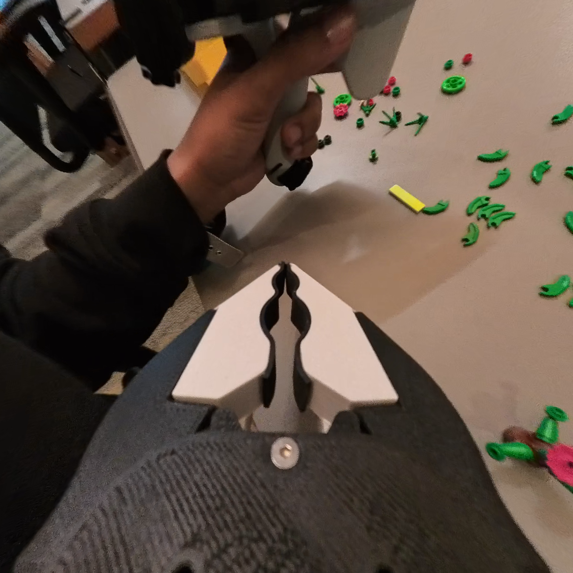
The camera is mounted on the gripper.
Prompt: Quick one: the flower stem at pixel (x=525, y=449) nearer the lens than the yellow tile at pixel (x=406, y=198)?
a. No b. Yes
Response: b

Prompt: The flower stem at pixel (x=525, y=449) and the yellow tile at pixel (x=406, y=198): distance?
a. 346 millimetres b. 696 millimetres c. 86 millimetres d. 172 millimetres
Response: d

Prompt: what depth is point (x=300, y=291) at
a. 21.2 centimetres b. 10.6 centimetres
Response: b

